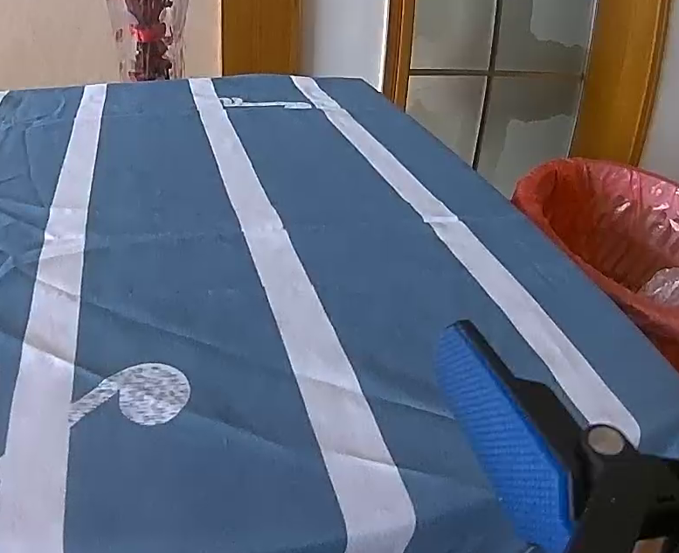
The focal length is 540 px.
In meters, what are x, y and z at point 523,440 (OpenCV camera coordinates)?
(0.033, 0.029, 0.088)

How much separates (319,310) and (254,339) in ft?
0.140

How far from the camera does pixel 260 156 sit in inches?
17.78

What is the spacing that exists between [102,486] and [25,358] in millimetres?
86

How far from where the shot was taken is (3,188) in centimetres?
35.7

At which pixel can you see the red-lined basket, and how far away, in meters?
(650, 258), 0.557 meters

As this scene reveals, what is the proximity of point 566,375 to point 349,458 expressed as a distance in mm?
130

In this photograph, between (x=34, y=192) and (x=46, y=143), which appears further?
(x=46, y=143)

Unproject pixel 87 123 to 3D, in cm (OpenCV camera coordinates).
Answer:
(-25.0, -15.0, 48.0)

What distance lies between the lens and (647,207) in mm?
541

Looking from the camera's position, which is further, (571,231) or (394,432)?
(571,231)

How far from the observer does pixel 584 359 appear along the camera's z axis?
0.283 m

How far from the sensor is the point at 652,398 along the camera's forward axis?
0.259 meters

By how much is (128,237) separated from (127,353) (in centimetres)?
10.9

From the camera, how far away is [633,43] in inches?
56.75

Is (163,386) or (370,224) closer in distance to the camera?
(163,386)

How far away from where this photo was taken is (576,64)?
166.6 centimetres

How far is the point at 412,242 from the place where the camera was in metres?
0.363
